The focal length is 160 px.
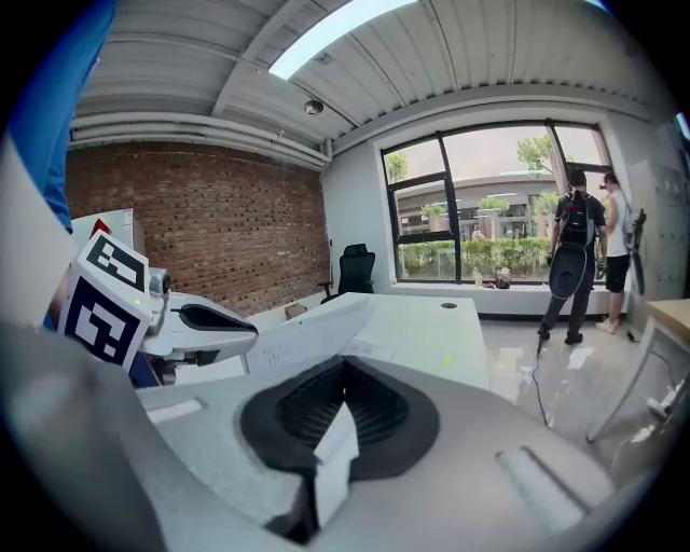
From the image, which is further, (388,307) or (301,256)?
(301,256)

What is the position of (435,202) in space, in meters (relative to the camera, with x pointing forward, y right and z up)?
(2.012, 1.234, 1.028)

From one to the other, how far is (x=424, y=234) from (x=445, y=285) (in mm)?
779

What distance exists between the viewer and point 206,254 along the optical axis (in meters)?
1.452

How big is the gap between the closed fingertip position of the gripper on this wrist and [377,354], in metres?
0.244

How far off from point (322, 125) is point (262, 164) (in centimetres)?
106.3

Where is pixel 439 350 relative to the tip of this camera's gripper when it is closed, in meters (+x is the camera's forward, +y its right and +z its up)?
(0.182, 0.195, -0.102)

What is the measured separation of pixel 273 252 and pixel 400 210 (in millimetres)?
1978

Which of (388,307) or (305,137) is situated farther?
(305,137)

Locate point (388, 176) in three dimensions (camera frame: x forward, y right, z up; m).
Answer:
(2.306, 0.657, 1.571)

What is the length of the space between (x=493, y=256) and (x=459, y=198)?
87.5cm

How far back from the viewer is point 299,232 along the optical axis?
8.002 ft

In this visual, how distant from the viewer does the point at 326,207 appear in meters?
2.838

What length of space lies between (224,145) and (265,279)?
6.018ft

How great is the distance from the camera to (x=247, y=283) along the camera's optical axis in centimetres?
183.8

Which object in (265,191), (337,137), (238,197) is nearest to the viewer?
(238,197)

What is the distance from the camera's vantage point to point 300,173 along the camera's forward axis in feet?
7.863

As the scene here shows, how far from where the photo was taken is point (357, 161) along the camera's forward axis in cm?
230.8

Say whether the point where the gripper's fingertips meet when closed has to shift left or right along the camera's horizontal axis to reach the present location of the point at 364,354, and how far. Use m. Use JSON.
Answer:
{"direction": "right", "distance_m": 0.044}

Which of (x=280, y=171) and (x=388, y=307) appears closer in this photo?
(x=388, y=307)

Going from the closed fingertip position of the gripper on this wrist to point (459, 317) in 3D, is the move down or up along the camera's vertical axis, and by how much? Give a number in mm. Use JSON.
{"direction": "down", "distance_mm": 69}

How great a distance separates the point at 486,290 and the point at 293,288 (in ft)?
8.473

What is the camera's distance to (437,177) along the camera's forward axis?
1.885 metres

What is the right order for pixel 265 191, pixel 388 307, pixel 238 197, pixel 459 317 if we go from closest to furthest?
pixel 459 317
pixel 388 307
pixel 238 197
pixel 265 191

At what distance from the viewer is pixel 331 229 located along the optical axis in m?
2.867

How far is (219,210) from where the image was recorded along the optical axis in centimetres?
153.0

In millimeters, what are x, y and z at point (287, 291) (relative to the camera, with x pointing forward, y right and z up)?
(2296, -878, -242)
